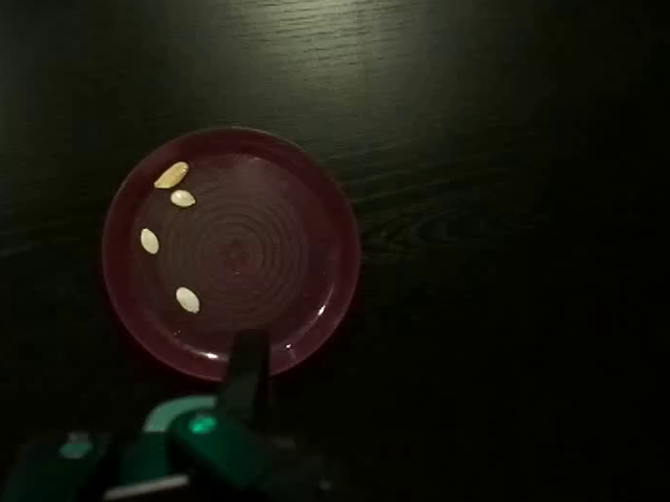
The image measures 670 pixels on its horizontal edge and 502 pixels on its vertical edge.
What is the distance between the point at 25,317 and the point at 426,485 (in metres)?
0.34

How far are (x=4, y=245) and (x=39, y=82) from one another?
12.0 centimetres

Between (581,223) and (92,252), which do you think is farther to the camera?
(581,223)

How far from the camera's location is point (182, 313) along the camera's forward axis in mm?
526

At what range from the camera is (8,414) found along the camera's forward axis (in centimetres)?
51.3

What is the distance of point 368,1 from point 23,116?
26.7 cm

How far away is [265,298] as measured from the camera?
0.53 meters

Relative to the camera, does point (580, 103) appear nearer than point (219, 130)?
No

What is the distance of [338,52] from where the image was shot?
54.3cm

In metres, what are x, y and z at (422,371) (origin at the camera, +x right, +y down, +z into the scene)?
(0.070, 0.097, 0.564)

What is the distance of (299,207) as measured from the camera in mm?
535

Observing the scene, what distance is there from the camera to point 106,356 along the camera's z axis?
20.59 inches

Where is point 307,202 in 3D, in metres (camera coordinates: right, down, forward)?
(-0.021, -0.036, 0.535)

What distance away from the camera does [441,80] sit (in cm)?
55.6

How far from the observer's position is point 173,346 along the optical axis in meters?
0.52

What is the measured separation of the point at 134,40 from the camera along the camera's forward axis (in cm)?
51.8

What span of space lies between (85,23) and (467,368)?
390 mm

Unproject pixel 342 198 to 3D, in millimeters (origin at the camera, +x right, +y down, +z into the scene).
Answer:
(5, -39, 527)

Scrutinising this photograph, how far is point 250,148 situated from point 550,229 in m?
0.25

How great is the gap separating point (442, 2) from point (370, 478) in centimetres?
37.8

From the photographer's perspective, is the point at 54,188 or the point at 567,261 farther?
the point at 567,261
